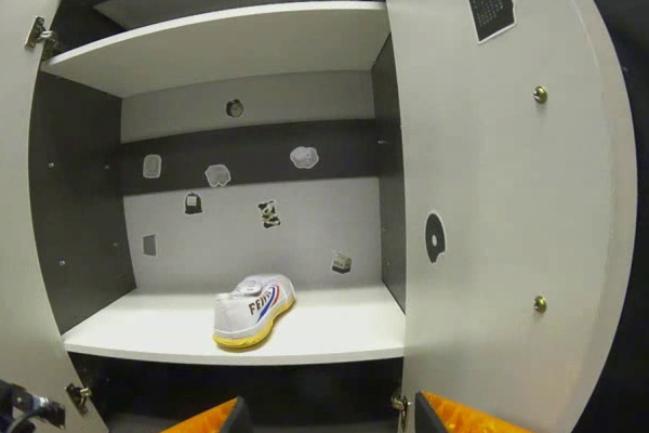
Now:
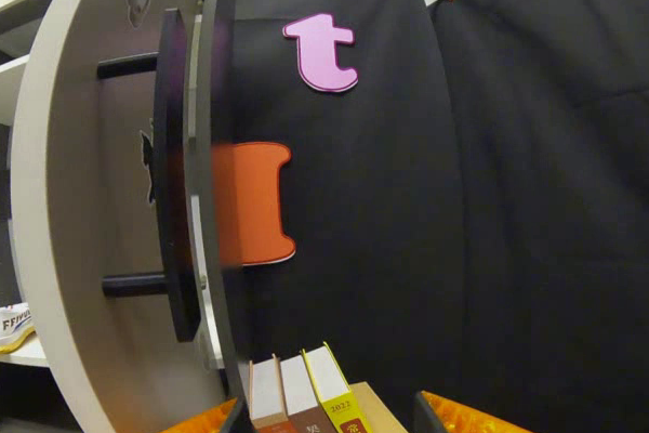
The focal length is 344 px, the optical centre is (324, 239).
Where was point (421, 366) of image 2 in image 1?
hidden
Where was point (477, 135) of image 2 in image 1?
hidden
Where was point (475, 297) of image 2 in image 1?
hidden
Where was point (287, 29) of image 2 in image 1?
hidden
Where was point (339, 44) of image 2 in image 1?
hidden
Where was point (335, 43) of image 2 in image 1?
hidden
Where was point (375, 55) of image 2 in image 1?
hidden
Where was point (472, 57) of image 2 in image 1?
hidden
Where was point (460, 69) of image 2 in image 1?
hidden
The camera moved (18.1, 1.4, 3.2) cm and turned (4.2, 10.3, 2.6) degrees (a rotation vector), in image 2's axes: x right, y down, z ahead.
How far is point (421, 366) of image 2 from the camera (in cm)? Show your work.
Match in image 1: hidden, so can't triangulate
Estimated depth: about 87.4 cm
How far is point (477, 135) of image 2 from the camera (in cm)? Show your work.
Match in image 1: hidden, so can't triangulate
Estimated depth: about 85.4 cm
